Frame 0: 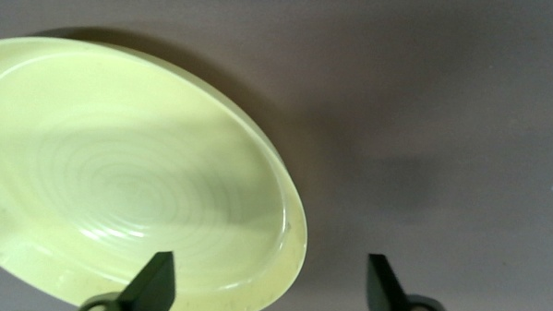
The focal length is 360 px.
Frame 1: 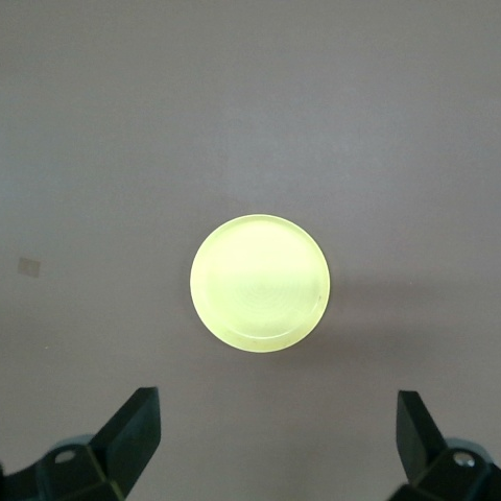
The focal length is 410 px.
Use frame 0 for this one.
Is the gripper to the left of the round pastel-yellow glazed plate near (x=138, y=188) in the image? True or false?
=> False.
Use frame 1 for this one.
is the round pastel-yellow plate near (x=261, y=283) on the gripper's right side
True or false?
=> False.
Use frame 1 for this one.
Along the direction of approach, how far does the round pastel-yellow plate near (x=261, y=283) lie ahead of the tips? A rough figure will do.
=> Approximately 0.39 m.
